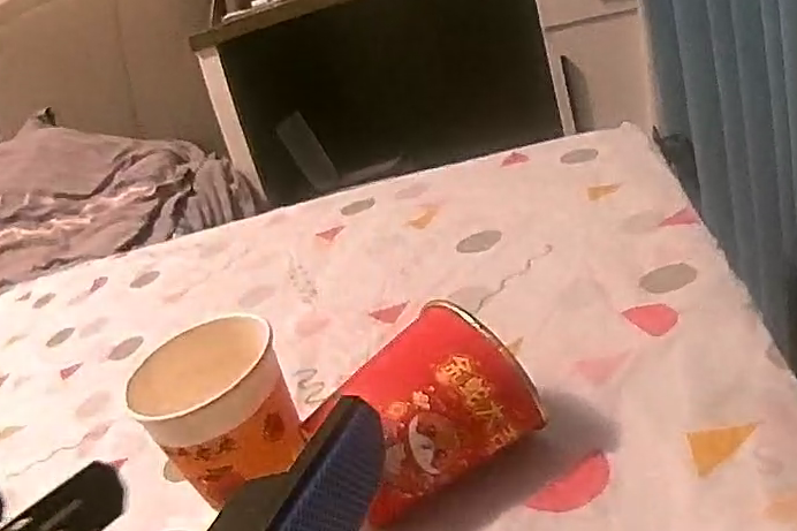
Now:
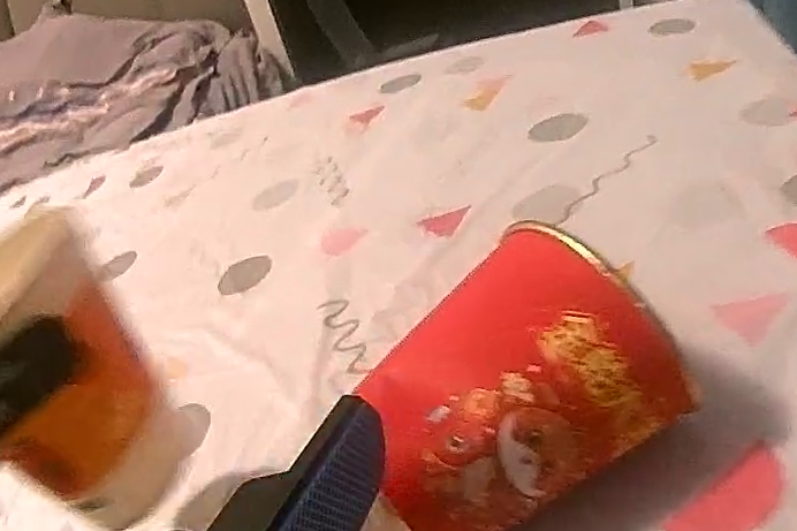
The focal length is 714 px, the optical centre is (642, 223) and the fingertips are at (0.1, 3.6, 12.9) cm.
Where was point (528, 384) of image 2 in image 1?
[427, 397]
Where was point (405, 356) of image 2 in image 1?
[351, 386]
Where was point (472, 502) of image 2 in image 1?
[390, 473]
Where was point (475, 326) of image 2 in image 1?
[396, 366]
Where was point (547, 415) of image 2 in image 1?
[438, 417]
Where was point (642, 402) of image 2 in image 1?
[503, 414]
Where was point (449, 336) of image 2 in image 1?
[379, 373]
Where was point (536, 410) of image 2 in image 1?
[431, 414]
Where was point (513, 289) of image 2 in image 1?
[423, 344]
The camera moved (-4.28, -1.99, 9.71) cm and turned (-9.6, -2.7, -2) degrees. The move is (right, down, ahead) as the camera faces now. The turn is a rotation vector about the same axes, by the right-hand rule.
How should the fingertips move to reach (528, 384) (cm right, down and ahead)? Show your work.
In image 1: (427, 397)
Lens distortion: too large to triangulate
Depth ≈ 17.2 cm
Right of the camera = (x - centre x) × depth / focal length = (528 - 642) × 17.2 / 714 = -2.7 cm
Down from the camera = (y - centre y) × depth / focal length = (384 - 223) × 17.2 / 714 = 3.9 cm
Offset = (right, down, depth) - fingertips = (-2.7, 3.9, 17.2) - (0.1, 3.6, 12.9) = (-2.8, 0.3, 4.3) cm
Is that point where the fingertips would close? no
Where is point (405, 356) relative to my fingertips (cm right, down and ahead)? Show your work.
In image 1: (351, 386)
Lens distortion: too large to triangulate
Depth ≈ 18.1 cm
Right of the camera ≈ -6.3 cm
Down from the camera ≈ 3.5 cm
Offset = (right, down, depth) - fingertips = (-6.3, 3.5, 18.1) - (0.1, 3.6, 12.9) = (-6.4, -0.1, 5.2) cm
Is that point where the fingertips would close? no
